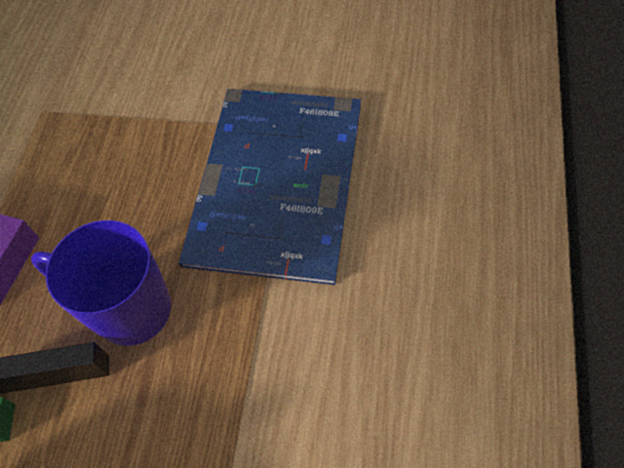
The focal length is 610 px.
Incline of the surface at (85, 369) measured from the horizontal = 89°
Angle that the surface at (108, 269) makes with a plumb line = 5°
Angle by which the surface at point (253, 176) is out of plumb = 90°
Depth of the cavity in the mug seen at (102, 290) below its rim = 94 millimeters
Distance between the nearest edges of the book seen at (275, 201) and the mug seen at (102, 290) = 24 millimeters
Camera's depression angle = 61°
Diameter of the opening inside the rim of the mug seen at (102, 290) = 88 millimeters
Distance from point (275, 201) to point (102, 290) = 201 millimeters
